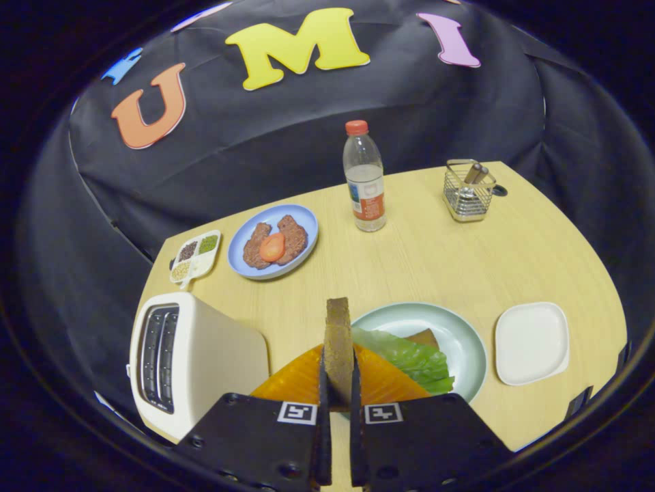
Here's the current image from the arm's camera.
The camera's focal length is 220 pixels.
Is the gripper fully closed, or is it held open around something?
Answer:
Held open around something
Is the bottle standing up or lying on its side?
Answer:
Standing upright
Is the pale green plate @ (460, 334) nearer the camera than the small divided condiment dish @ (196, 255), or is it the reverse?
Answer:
The pale green plate
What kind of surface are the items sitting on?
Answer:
Light wood-look tabletop
